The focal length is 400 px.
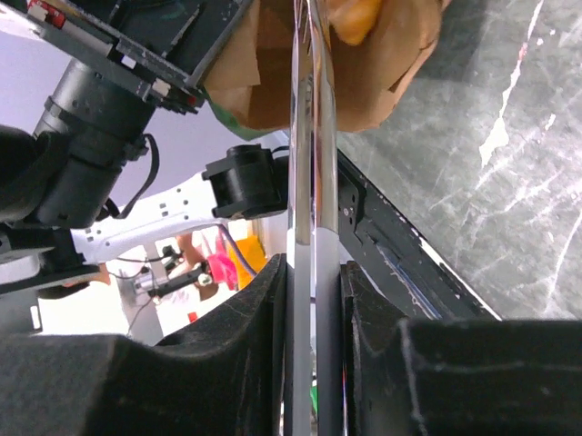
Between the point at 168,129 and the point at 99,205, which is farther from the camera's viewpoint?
the point at 168,129

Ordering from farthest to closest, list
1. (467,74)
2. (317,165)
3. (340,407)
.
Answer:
(467,74)
(317,165)
(340,407)

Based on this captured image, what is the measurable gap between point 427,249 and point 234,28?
0.254m

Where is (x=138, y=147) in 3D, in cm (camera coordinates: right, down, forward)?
(-10.5, -4.9, 28.8)

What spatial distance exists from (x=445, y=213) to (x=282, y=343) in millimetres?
262

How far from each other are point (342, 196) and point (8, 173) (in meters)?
0.345

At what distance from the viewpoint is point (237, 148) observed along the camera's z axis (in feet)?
1.595

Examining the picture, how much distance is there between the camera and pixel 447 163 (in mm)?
316

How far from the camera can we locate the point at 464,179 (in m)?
0.303

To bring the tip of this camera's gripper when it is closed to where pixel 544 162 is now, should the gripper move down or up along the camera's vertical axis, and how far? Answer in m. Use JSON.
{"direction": "up", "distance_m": 0.053}

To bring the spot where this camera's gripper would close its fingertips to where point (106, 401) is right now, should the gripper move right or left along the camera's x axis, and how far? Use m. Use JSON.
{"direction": "left", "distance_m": 0.028}

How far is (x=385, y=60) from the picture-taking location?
10.15 inches

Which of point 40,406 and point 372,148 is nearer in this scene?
point 40,406

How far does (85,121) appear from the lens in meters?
0.264

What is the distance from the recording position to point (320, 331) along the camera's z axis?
0.360ft

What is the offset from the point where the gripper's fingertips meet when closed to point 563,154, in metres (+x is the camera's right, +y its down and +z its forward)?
(0.153, -0.056, 0.071)

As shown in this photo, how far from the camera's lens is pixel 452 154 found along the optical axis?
12.15 inches

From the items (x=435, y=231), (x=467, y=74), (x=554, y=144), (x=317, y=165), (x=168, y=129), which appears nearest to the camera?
(x=317, y=165)

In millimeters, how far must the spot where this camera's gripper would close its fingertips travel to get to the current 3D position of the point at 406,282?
289

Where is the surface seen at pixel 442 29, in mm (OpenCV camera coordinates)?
(115, -143, 286)

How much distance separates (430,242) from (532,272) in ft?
0.369

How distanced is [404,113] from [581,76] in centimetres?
16.7

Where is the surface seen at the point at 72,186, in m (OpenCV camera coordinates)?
(-0.141, -0.020, 0.271)

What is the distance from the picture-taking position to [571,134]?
0.212 m

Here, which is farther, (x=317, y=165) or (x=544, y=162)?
(x=544, y=162)

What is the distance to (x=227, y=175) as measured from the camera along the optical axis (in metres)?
0.478

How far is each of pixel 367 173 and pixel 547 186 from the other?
226 millimetres
